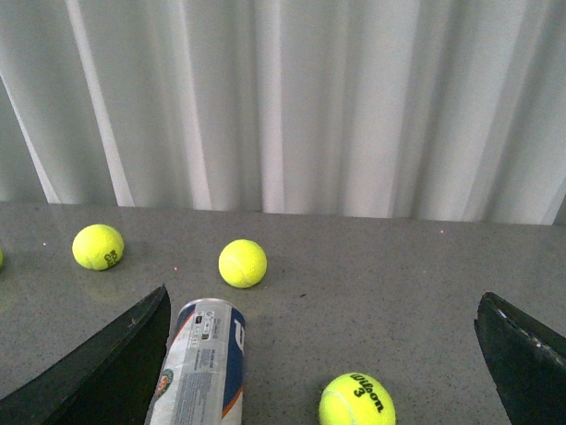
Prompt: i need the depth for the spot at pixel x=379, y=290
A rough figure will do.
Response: Approximately 21 inches.

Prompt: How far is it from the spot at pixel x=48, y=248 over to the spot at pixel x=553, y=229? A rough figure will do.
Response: approx 36 inches

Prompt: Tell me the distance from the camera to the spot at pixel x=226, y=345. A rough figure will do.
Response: Close to 14 inches.

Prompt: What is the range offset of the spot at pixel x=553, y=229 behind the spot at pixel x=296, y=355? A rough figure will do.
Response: 10 inches.

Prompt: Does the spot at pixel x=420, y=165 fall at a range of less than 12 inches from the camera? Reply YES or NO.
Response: NO

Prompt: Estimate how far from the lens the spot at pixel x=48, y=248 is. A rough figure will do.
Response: 24 inches.

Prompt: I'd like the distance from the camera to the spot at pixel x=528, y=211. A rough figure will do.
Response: I'd estimate 27 inches.

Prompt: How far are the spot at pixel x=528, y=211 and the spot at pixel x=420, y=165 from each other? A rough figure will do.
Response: Around 9 inches.

